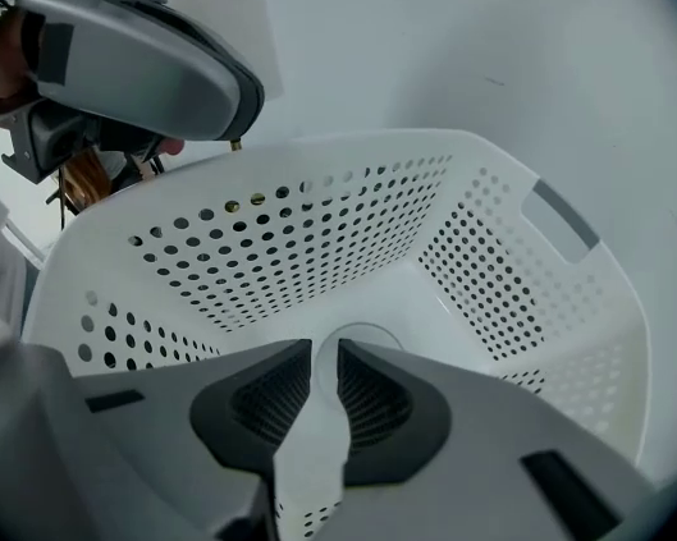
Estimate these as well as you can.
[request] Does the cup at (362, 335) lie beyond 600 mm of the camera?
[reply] nope
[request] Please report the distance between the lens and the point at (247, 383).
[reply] 60 mm
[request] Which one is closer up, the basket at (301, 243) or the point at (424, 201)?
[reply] the basket at (301, 243)
